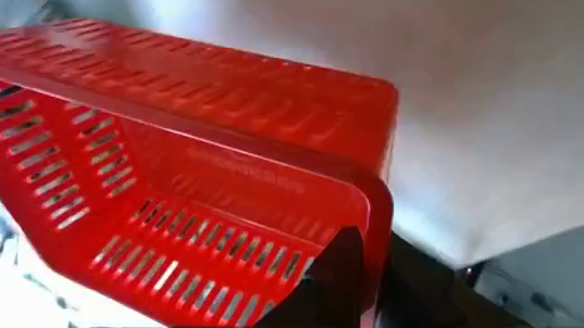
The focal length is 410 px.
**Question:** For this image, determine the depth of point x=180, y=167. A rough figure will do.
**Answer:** 21 centimetres

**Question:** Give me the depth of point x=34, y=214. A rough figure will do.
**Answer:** 19 centimetres

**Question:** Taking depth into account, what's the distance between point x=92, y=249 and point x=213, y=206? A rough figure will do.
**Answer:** 6 centimetres

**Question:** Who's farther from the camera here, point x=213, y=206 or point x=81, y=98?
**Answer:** Point x=213, y=206

